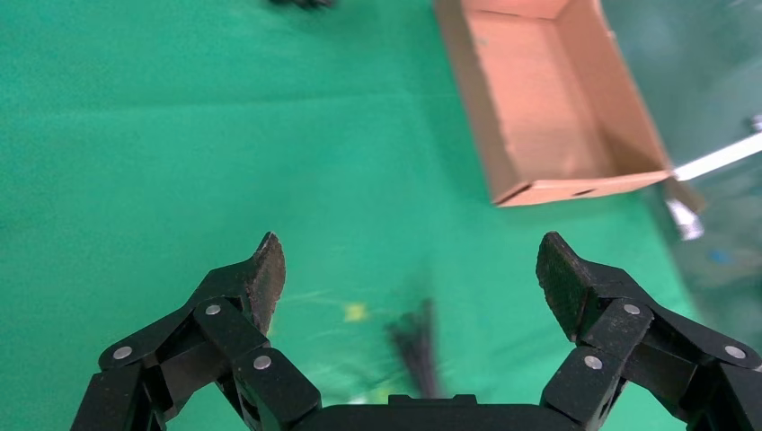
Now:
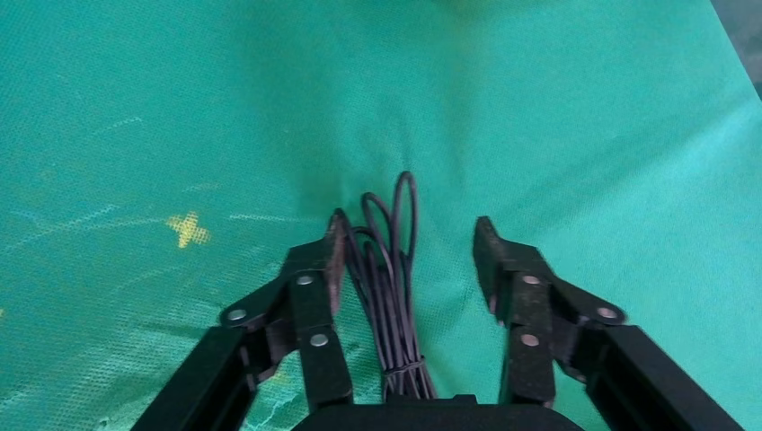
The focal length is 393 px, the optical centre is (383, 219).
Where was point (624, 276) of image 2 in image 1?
hidden
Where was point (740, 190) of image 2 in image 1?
hidden
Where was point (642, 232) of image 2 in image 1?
hidden
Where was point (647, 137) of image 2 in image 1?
hidden
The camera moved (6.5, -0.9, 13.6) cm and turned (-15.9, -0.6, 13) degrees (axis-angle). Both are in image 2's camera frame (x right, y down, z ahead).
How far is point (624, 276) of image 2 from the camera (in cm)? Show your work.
Match in image 1: hidden, so can't triangulate
Depth by eye ≈ 23.5 cm
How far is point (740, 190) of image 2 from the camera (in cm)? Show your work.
Match in image 1: hidden, so can't triangulate
Depth by eye ≈ 27.5 cm
